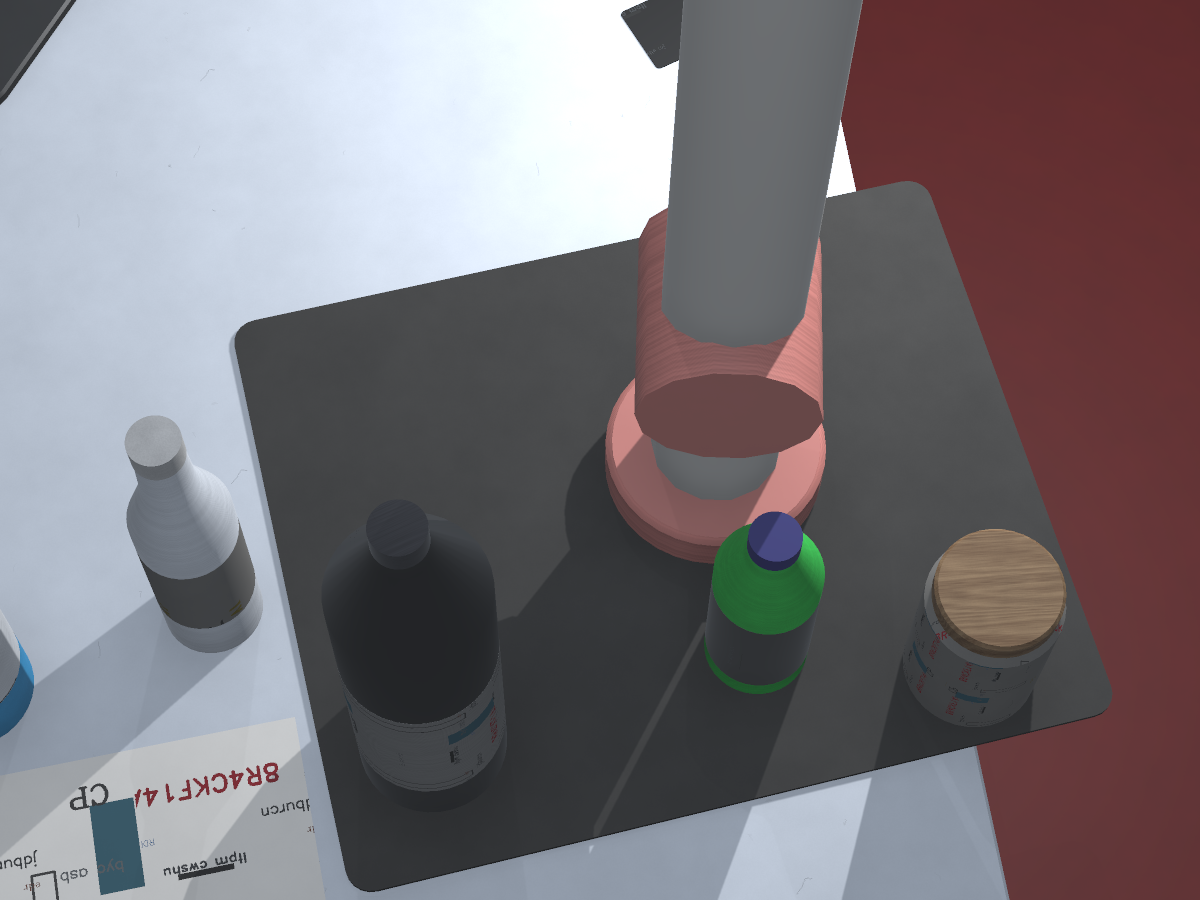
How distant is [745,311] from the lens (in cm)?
123.8

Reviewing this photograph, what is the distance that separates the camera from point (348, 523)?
1.478 meters

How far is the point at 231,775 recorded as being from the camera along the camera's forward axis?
1.409m

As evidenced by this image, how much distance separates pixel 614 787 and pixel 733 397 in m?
0.263

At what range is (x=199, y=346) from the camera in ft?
5.038

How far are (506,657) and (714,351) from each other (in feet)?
0.895

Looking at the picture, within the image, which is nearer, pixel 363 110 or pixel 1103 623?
pixel 363 110

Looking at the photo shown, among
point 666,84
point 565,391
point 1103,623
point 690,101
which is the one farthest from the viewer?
point 1103,623

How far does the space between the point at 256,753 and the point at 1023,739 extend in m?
0.922

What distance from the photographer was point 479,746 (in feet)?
4.365

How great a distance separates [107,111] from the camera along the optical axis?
5.296 ft

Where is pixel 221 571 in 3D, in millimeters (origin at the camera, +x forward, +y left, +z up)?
(1350, 215, -69)

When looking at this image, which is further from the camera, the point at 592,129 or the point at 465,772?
the point at 592,129

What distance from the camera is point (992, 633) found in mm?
1316

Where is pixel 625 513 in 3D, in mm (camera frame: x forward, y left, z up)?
(1467, -16, -39)

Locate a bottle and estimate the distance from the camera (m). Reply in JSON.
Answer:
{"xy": [763, 604], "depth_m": 1.322}

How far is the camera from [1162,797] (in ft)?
6.897

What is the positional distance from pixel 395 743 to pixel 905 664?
32.4 cm
